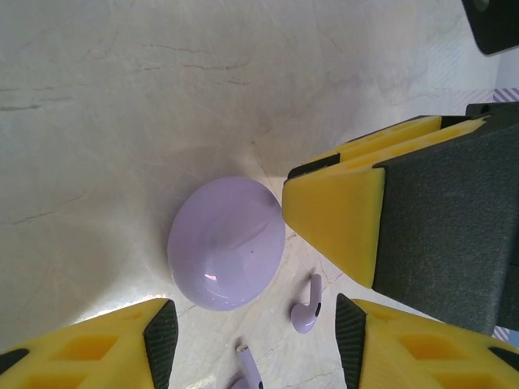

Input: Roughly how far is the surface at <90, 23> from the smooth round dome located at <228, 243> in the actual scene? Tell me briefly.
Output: Around 7.6 cm.
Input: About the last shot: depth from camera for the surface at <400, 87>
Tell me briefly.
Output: It's about 23.3 cm away.
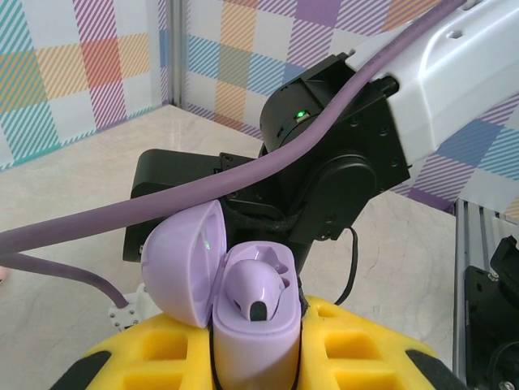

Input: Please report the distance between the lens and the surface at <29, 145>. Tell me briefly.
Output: About 57.9 cm.
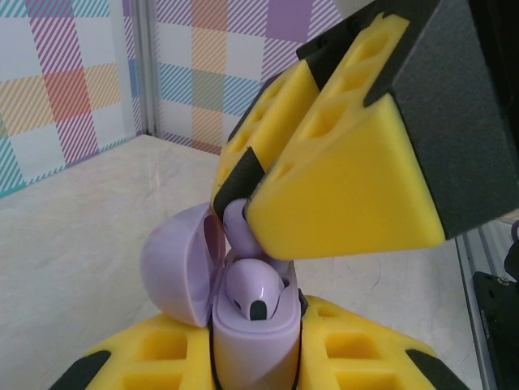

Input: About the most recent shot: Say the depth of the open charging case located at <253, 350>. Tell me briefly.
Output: Close to 6.3 cm.
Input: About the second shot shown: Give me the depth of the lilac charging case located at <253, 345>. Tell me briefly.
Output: Roughly 6.4 cm from the viewpoint.
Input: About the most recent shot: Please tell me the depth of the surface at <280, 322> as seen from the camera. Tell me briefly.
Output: The depth is 6.5 cm.
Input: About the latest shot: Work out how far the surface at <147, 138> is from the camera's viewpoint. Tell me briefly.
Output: The camera is 78.2 cm from the surface at <147, 138>.
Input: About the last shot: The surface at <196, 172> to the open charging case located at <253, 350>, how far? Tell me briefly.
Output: I get 60.8 cm.
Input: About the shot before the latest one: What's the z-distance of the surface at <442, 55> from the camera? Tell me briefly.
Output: Looks like 14.3 cm.
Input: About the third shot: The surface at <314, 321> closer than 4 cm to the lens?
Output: No.
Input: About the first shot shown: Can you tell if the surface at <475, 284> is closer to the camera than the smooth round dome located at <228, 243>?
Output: Yes.
